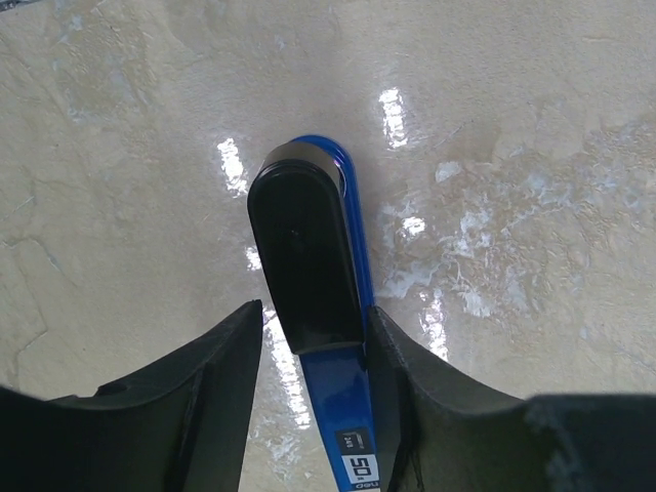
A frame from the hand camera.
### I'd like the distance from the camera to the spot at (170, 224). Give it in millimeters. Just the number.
184

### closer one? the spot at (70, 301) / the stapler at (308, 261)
stapler at (308, 261)

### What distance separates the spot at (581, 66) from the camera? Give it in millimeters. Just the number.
164

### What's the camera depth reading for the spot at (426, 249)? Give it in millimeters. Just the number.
181

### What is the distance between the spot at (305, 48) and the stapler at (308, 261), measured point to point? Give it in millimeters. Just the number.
100

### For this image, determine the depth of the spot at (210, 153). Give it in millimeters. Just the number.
177

